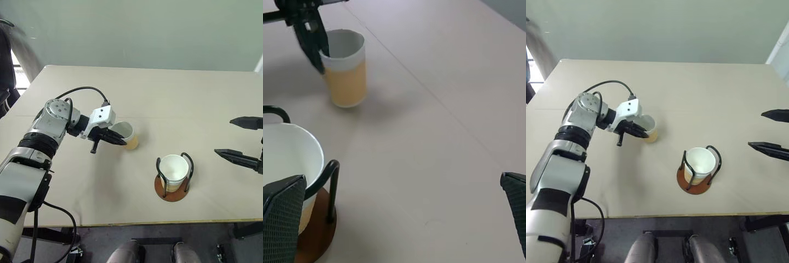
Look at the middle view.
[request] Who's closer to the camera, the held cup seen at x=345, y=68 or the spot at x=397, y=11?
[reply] Should be the held cup seen at x=345, y=68.
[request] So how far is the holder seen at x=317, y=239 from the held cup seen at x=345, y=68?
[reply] My estimate is 20 centimetres.
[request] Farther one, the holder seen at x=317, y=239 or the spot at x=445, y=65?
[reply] I think the spot at x=445, y=65.
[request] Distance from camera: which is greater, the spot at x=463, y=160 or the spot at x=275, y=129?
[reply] That's the spot at x=463, y=160.
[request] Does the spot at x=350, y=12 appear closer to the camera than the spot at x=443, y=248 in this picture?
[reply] no
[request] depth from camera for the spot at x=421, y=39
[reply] Roughly 59 centimetres.
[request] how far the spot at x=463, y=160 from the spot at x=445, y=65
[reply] roughly 22 centimetres
